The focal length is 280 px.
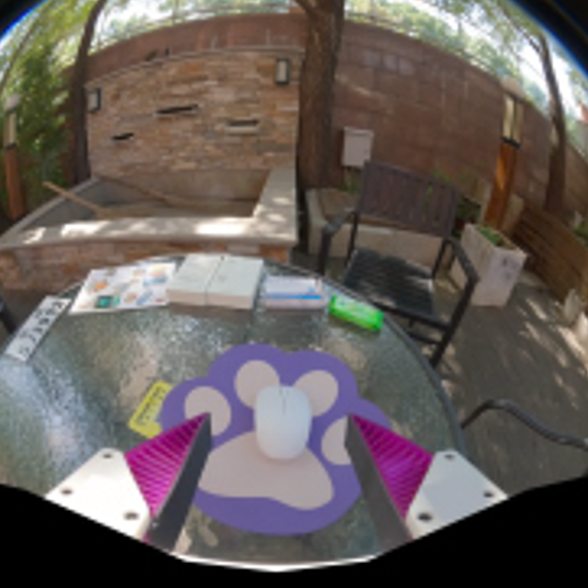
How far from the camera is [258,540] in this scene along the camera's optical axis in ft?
0.623

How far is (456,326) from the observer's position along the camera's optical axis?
918mm

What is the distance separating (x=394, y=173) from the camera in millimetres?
1186

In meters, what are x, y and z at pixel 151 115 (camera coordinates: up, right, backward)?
(2.025, -1.523, -2.369)

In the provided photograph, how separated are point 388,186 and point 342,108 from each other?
2.108 m

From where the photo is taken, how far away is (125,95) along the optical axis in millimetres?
2149

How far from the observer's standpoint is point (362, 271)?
3.933 ft

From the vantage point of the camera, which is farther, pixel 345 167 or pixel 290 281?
pixel 345 167

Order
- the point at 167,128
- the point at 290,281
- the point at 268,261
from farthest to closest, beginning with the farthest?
the point at 167,128 > the point at 268,261 > the point at 290,281

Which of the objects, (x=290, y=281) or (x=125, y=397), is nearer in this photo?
(x=125, y=397)

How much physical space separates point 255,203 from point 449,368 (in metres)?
2.499

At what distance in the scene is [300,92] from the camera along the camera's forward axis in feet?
7.659

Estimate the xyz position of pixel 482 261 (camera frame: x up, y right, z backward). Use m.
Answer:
(0.265, 1.397, -1.752)

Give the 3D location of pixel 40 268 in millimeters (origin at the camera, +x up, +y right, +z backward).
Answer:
(234, -1802, -1407)

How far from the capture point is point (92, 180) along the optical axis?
266.0cm

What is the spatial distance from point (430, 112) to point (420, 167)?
2.527 feet

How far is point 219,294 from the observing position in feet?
1.498

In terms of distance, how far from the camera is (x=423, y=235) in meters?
2.146

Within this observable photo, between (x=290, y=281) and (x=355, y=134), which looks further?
(x=355, y=134)

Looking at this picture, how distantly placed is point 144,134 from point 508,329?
3.968 m

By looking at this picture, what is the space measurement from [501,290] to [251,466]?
2337 mm

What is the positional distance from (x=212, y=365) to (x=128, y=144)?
3382mm

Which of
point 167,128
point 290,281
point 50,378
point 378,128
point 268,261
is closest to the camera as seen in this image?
point 50,378
